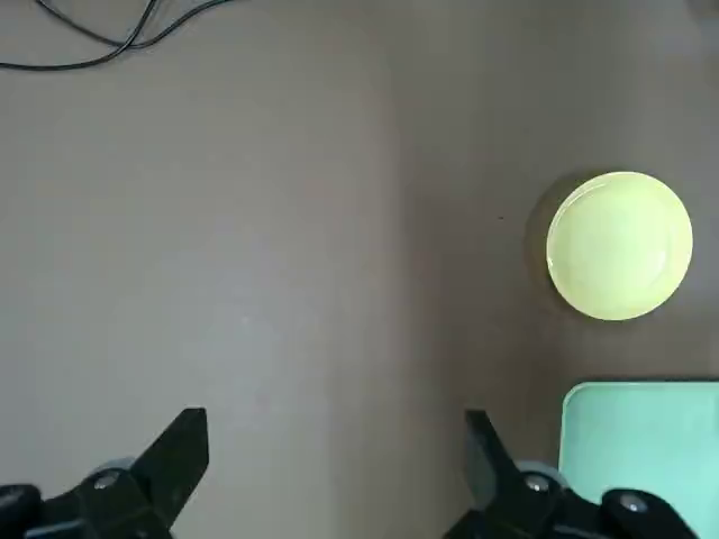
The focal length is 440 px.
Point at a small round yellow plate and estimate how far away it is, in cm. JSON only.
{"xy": [620, 233], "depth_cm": 55.3}
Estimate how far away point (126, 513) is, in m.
0.081
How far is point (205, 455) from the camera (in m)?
0.137
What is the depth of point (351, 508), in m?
0.587
